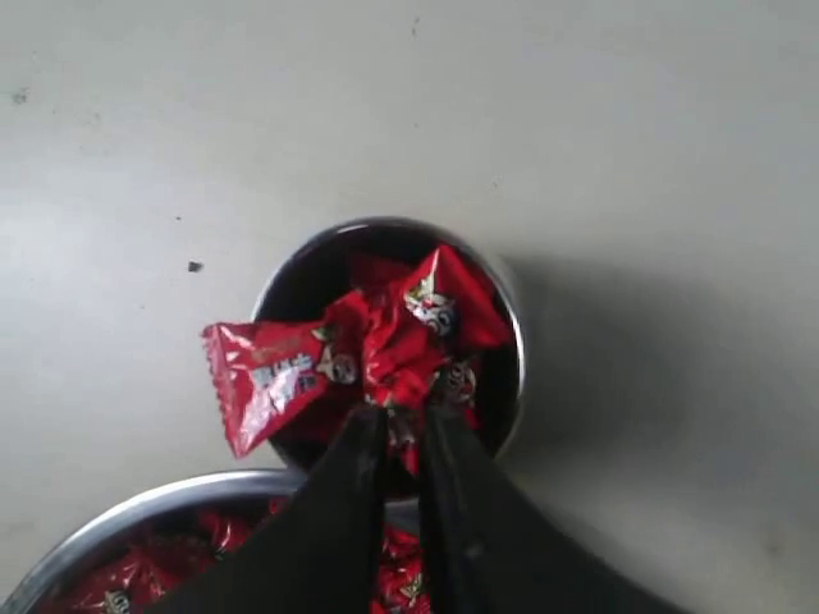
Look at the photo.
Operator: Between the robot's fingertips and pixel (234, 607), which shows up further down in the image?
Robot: pixel (234, 607)
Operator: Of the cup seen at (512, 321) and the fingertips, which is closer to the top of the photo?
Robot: the cup seen at (512, 321)
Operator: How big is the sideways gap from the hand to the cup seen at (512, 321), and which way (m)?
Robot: right by 0.024 m
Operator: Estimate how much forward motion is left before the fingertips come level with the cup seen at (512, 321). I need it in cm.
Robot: 2.7 cm
